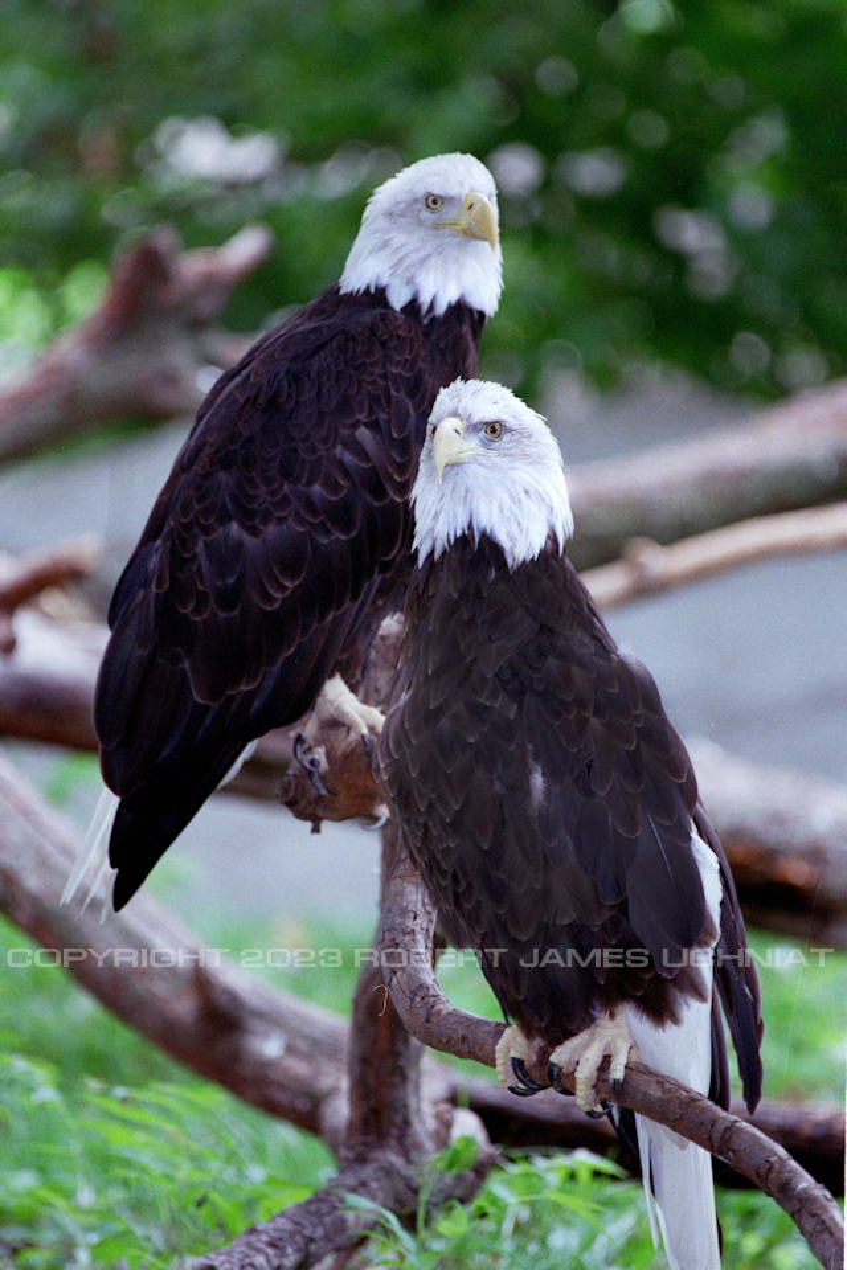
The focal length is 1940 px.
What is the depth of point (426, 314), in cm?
170.2
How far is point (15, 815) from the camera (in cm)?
215.6
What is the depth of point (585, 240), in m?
2.169
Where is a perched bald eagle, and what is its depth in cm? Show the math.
Pixel: (289, 509)
Edges: (66, 896), (474, 160)
Apparent span = sqrt((474 - 66)**2 + (896 - 160)**2) = 842 px
Physical span ~ 74.0 cm
Distance from the camera = focal length * physical span / apparent span = 1940 * 74.0 / 842 = 170.5 cm
